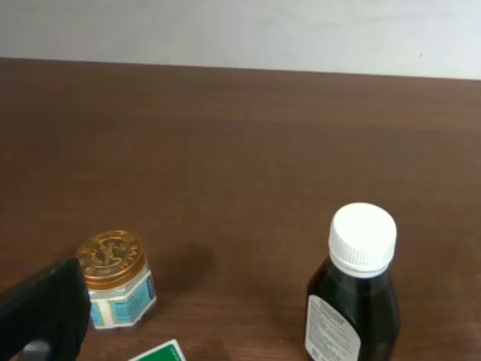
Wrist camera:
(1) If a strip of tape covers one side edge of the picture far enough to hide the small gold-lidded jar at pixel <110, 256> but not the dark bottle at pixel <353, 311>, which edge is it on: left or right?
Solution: left
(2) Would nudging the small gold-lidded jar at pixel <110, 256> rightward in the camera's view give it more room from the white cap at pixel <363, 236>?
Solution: no
